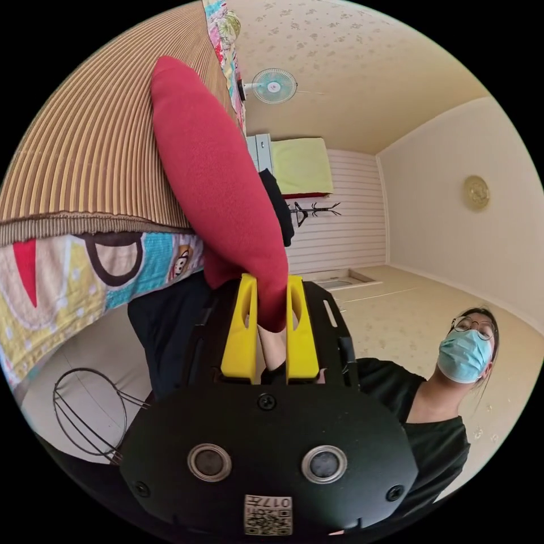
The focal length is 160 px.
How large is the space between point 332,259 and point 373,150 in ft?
7.99

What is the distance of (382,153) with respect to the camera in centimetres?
218.0

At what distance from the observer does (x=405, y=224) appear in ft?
7.44

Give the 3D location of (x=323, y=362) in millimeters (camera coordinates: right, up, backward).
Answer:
(22, -39, -65)

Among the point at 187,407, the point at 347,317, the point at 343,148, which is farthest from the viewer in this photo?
the point at 343,148

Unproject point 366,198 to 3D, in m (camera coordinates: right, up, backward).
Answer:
(1.821, 1.572, -2.644)

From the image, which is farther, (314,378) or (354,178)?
(354,178)

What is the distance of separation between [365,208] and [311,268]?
1.65m

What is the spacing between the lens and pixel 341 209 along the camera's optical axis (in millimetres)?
2693

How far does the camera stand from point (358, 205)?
8.817ft

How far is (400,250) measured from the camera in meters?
2.56

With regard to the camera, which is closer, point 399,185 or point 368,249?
point 399,185

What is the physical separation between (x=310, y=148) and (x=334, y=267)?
2.23 metres

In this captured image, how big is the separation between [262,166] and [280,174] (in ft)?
1.10

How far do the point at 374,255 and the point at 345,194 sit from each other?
139.2cm

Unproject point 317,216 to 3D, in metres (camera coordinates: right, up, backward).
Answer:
(0.773, 1.098, -2.697)

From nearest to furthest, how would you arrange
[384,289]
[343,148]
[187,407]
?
[187,407]
[384,289]
[343,148]

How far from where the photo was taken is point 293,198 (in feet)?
8.43

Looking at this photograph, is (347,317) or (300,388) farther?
(347,317)

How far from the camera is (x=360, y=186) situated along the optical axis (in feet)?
8.46

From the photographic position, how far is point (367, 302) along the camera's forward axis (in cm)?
154.0

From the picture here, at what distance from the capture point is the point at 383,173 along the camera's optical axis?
2392 millimetres

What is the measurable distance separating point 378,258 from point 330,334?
3676mm
